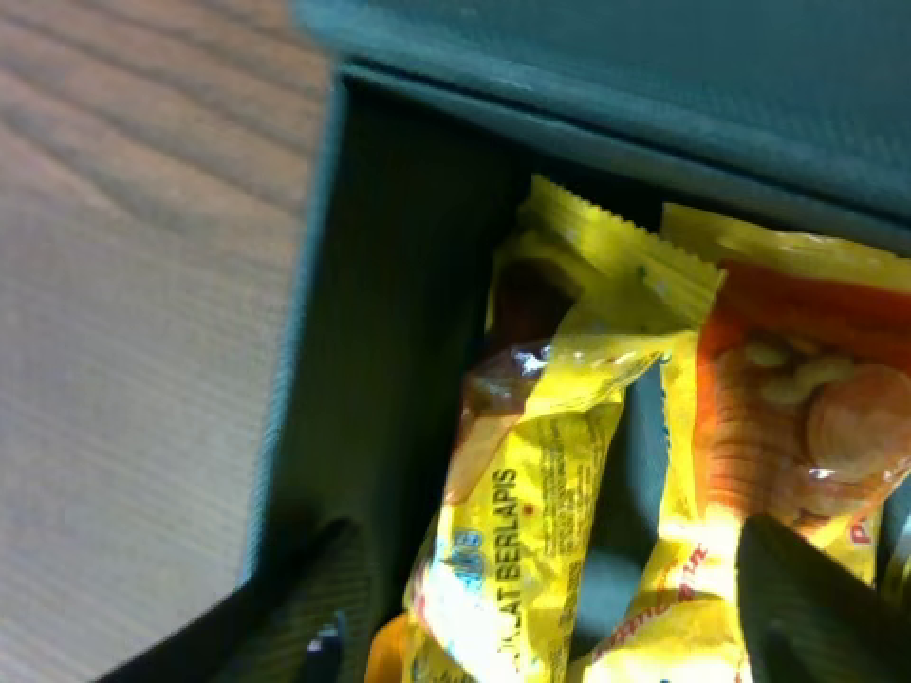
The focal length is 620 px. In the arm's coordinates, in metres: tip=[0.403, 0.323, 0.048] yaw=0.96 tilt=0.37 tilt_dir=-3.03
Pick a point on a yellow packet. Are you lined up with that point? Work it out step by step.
Yellow packet: pixel (511, 513)
Where the gripper would land: (574, 505)
Offset right in the picture ≈ -0.011 m
Offset up in the picture ≈ 0.000 m
Picture right, in the arm's axes = (cos(yaw), sin(yaw)) = (cos(0.96), sin(0.96)) = (0.574, 0.819)
Picture up, in the arm's axes = (-sin(yaw), cos(yaw)) = (-0.819, 0.574)
Move = offset right · picture right + offset up · picture up = -0.011 · (0.574, 0.819) + 0.000 · (-0.819, 0.574) = (-0.006, -0.009) m
New position = tip + move = (0.403, 0.323) + (-0.006, -0.009) = (0.397, 0.314) m
Distance to move = √((-0.006)² + (-0.009)²) = 0.011 m
Lined up (within 0.02 m)? 0.011 < 0.02, so yes
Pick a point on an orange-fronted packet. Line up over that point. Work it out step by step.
Orange-fronted packet: pixel (836, 418)
Where the gripper would land: (574, 505)
Offset right in the picture ≈ 0.044 m
Offset up in the picture ≈ 0.020 m
Picture right, in the arm's axes = (cos(yaw), sin(yaw)) = (cos(0.96), sin(0.96)) = (0.574, 0.819)
Picture up, in the arm's axes = (-sin(yaw), cos(yaw)) = (-0.819, 0.574)
Move = offset right · picture right + offset up · picture up = 0.044 · (0.574, 0.819) + 0.020 · (-0.819, 0.574) = (0.009, 0.048) m
New position = tip + move = (0.403, 0.323) + (0.009, 0.048) = (0.412, 0.371) m
Distance to move = √(0.009² + 0.048²) = 0.049 m
Lined up to begin with (within 0.02 m)? 0.049 ≥ 0.02, so no
